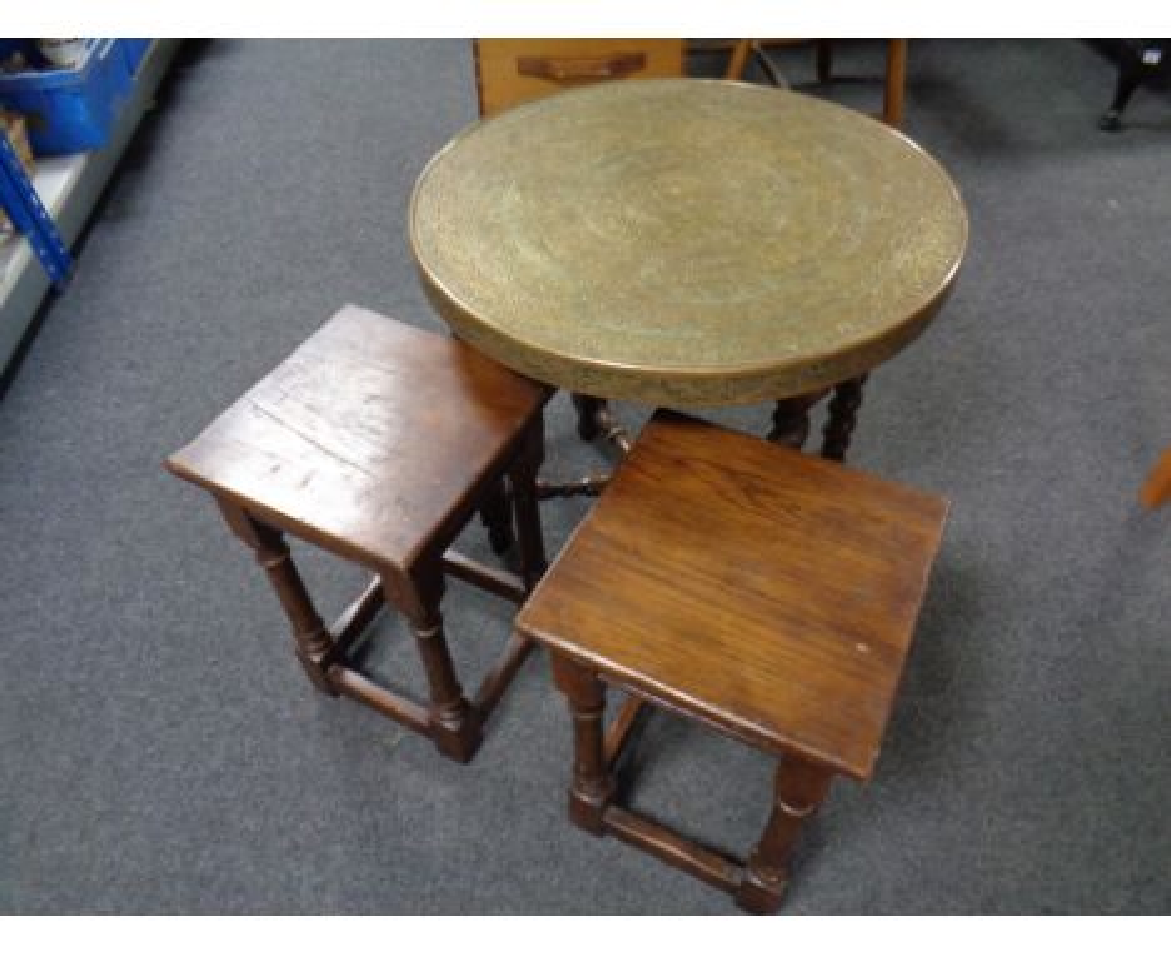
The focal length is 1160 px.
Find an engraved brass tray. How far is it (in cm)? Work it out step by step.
Pixel: (686, 241)
Edges: (411, 236), (962, 246)
Size in the image = √((962 - 411)² + (246 - 236)²) = 551 px
Real size ≈ 52.8 cm
Depth = focal length · real size / size in the image = 1160 · 52.8 / 551 = 111.2 cm
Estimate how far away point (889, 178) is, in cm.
117.1
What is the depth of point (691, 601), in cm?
98.0
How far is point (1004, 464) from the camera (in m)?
1.616
